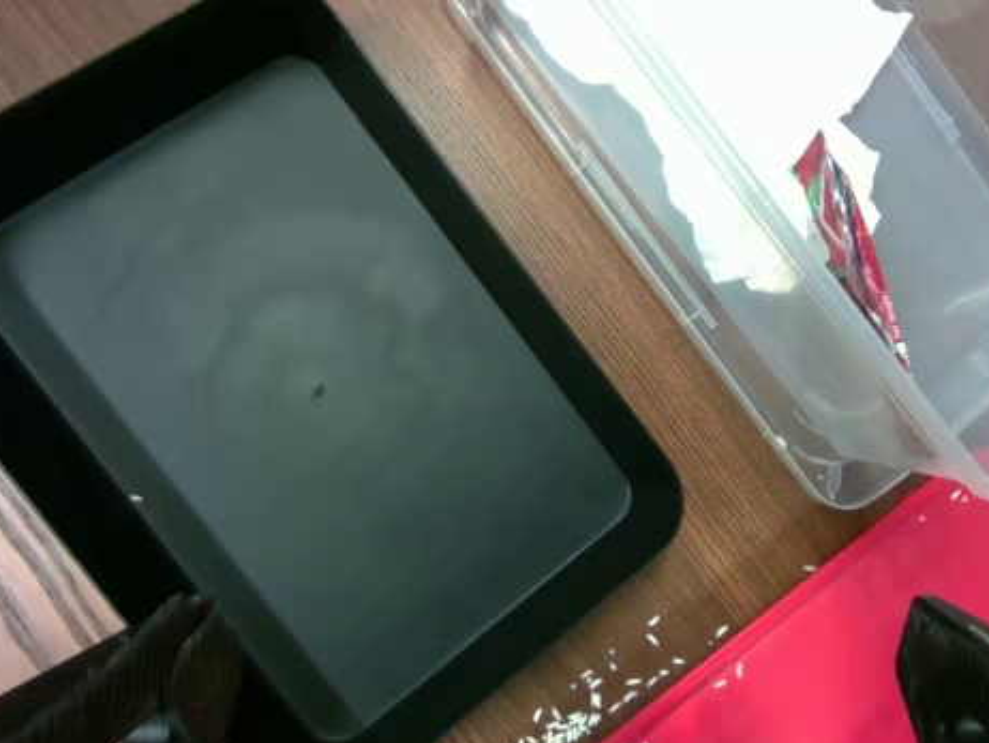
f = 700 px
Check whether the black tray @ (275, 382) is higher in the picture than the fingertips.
yes

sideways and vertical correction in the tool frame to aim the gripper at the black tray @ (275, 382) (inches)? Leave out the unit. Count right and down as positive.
-4.8, 2.1

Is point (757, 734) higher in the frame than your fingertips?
no

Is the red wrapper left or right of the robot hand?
right

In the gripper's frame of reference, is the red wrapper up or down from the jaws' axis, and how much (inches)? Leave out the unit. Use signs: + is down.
-0.5

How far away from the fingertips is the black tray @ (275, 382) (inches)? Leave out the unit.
9.1

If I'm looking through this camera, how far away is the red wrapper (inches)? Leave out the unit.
11.1

